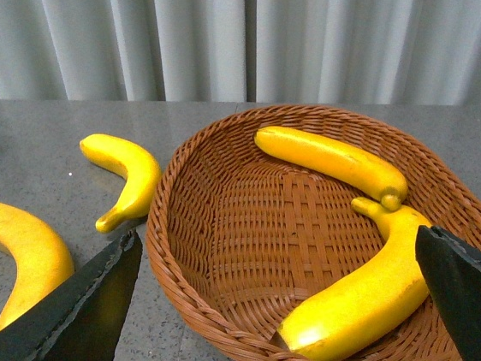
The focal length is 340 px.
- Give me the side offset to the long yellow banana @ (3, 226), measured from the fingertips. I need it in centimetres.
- Lining my fingers up with the long yellow banana @ (3, 226) takes a sideways move of 21.1 cm left.
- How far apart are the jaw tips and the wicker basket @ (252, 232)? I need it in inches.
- The wicker basket @ (252, 232) lies roughly 8.5 in from the fingertips.
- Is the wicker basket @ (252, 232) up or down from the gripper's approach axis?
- In gripper coordinates, pointing straight at the wicker basket @ (252, 232) requires the gripper to move down.
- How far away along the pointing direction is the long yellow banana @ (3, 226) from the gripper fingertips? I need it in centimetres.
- The axial distance from the jaws to the long yellow banana @ (3, 226) is 14.5 cm.
